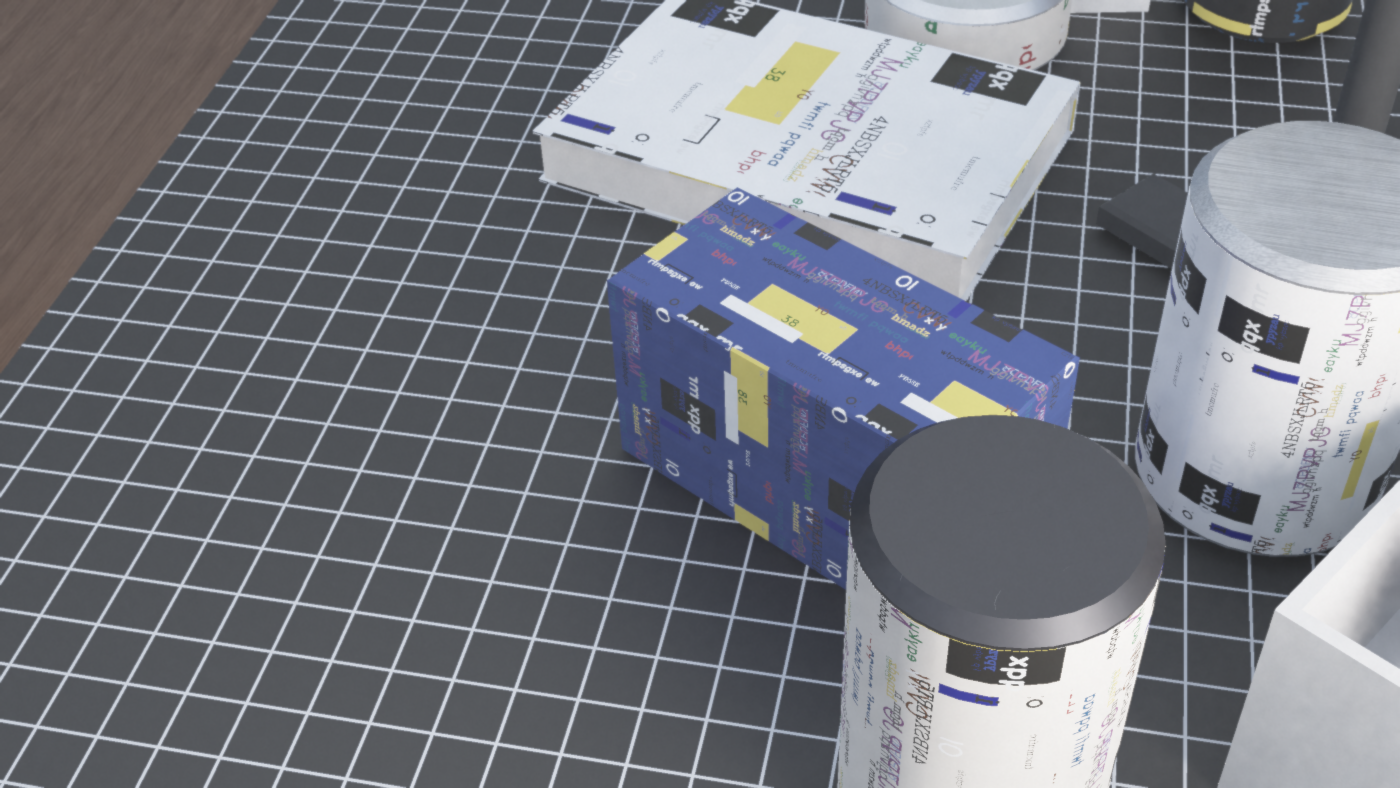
Which is farther out, the book @ x=815, y=132 or the box @ x=802, y=369? Tell me briefly.
The book is the more distant one.

Which is farther out, the can @ x=1280, y=342 or pixel x=1066, y=34? Tell me briefly.
Pixel x=1066, y=34 is the more distant one.

Which is farther out, pixel x=1348, y=358 or pixel x=1153, y=37? Tell me briefly.
Pixel x=1153, y=37 is the more distant one.

Which is farther out, pixel x=1369, y=48 or pixel x=996, y=569? Tell me briefly.
Pixel x=1369, y=48 is the more distant one.

Which is farther out, pixel x=1347, y=719 or pixel x=945, y=388? Tell me briefly.
Pixel x=945, y=388 is the more distant one.

what's the real distance the can @ x=1280, y=342 to the book @ x=815, y=132
Tell me briefly.
About 23.0 cm.

